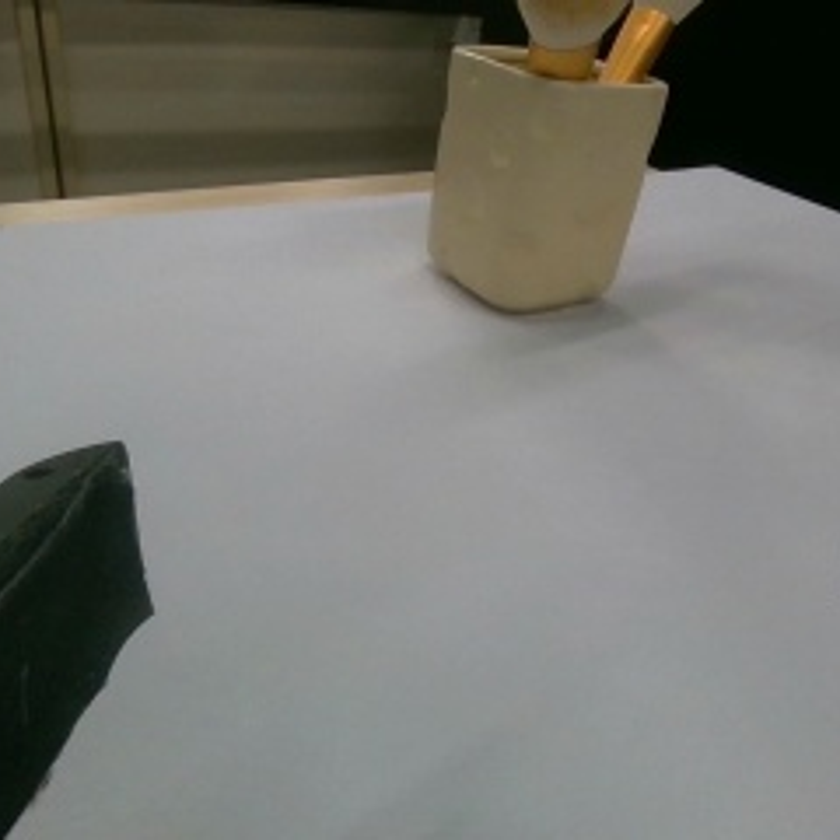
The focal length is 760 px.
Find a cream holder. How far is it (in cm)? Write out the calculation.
Position in the image: (544, 180)
Endpoints: (503, 310), (558, 82)
Size in the image = √((558 - 503)² + (310 - 82)²) = 235 px
Real size ≈ 10.3 cm
Depth = focal length × real size / size in the image = 760 × 10.3 / 235 = 33.3 cm
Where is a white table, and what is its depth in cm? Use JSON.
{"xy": [348, 460], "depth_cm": 25.9}
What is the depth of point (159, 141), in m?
1.471
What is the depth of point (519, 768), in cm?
17.2
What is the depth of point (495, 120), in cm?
33.2
